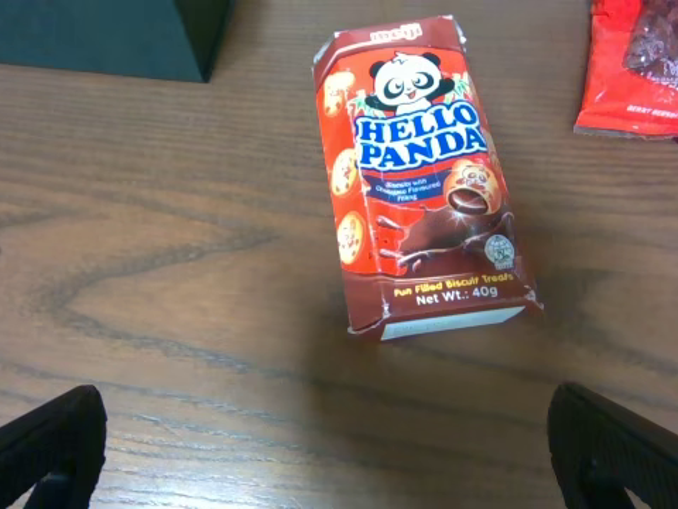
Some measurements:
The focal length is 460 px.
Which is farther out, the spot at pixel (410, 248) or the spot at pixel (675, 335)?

the spot at pixel (675, 335)

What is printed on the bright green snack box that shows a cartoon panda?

The snack box with the cartoon panda is red and brown rather than green, and it reads "Hello Panda".

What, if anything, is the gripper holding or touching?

The gripper is not holding or touching anything.

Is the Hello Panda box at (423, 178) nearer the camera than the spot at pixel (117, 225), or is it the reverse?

the Hello Panda box at (423, 178)

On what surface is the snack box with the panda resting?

A brown wooden surface

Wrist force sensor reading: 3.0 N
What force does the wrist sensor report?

3.0 N

